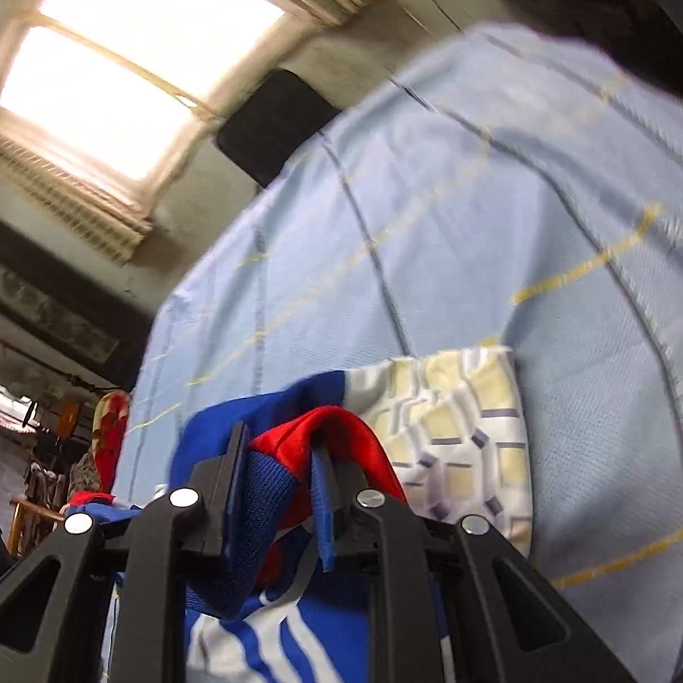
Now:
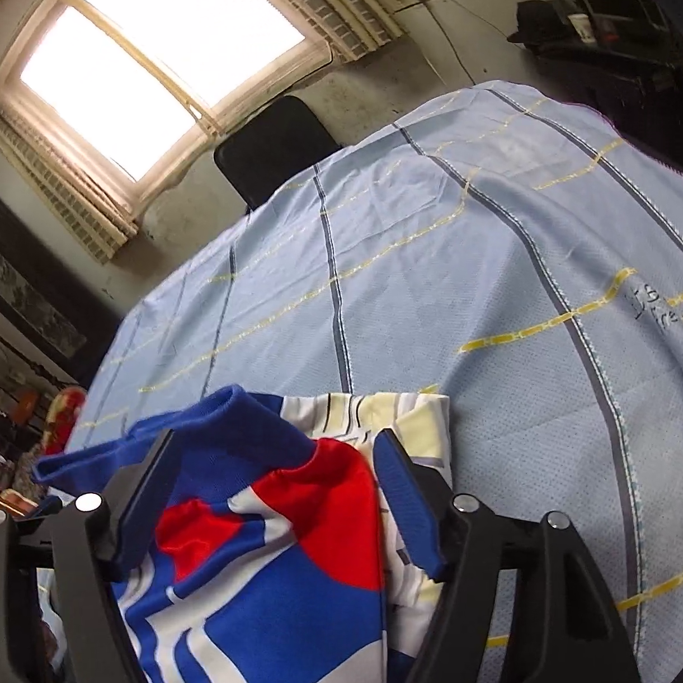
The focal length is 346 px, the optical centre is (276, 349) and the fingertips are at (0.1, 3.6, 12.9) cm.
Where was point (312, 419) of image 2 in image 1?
[379, 388]
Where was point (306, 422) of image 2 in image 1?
[374, 392]
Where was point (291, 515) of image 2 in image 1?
[379, 486]
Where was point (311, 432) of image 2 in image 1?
[380, 400]
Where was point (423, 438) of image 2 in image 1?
[495, 391]
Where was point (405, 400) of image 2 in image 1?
[469, 356]
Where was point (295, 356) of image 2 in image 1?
[347, 326]
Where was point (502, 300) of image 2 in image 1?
[543, 247]
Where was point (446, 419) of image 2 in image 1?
[513, 369]
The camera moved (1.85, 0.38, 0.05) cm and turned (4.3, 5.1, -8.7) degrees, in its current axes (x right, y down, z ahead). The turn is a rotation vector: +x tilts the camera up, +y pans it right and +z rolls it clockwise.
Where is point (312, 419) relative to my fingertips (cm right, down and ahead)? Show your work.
In image 1: (379, 388)
Lens distortion: too large to triangulate
Estimated depth ≈ 21.4 cm
Right of the camera = (x − centre x) × depth / focal length = (312 − 276) × 21.4 / 346 = 2.2 cm
Down from the camera = (y − centre y) × depth / focal length = (419 − 349) × 21.4 / 346 = 4.3 cm
From the fingertips = (right, down, depth) − fingertips = (2.2, 4.3, 21.4) − (0.1, 3.6, 12.9) = (2.1, 0.7, 8.5) cm
Would closing now pinch that exact spot? no
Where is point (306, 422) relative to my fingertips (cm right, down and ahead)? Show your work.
In image 1: (374, 392)
Lens distortion: too large to triangulate
Estimated depth ≈ 21.4 cm
Right of the camera = (x − centre x) × depth / focal length = (306 − 276) × 21.4 / 346 = 1.9 cm
Down from the camera = (y − centre y) × depth / focal length = (422 − 349) × 21.4 / 346 = 4.5 cm
From the fingertips = (right, down, depth) − fingertips = (1.9, 4.5, 21.4) − (0.1, 3.6, 12.9) = (1.8, 0.9, 8.5) cm
Would closing now pinch that exact spot? no
